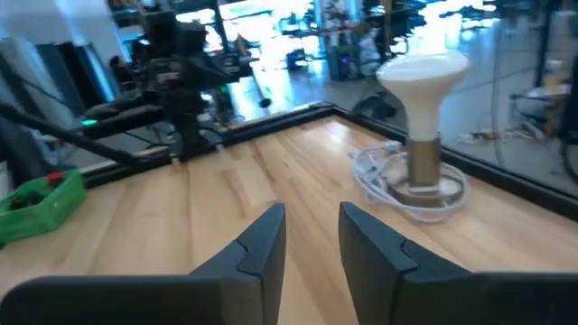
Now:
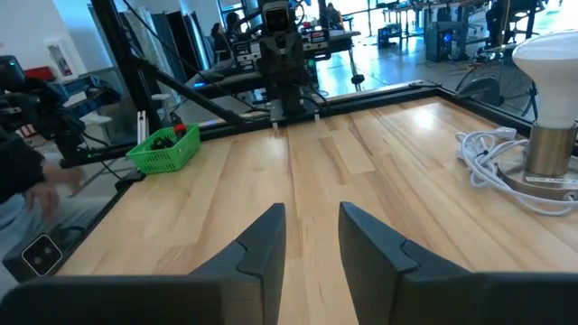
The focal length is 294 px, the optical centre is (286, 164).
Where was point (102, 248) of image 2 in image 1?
out of view
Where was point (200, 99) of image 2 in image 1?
[80, 141]
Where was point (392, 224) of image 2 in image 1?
[293, 258]
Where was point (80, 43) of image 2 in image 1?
out of view
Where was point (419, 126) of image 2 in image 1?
[319, 147]
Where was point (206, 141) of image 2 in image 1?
[94, 188]
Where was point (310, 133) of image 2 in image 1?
[212, 165]
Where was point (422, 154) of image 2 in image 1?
[322, 176]
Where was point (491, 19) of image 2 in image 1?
[377, 43]
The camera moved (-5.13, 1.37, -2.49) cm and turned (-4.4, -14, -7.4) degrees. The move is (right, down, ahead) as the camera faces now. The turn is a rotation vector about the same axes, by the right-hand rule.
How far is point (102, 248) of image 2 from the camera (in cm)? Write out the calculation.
Same point in image 1: out of view, so can't triangulate
Depth ≈ 42.3 cm
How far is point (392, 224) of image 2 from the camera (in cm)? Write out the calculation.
Same point in image 1: (293, 258)
Lens distortion: small
Without the rotation = (293, 258) rotated by (4.4, 14, 7.4) degrees = (355, 241)
Disparity in x = 355 - 392 = -37 px
Pixels from centre = 355 - 286 = 69 px
Depth = (focal length · move right - pixels from centre · move ahead) / disparity = (294 · (-5.13) - 69 · (-2.49)) / (-37) = (-1508.22 - (-171.81)) / (-37) = -1336.41 / (-37) = 36.1 cm
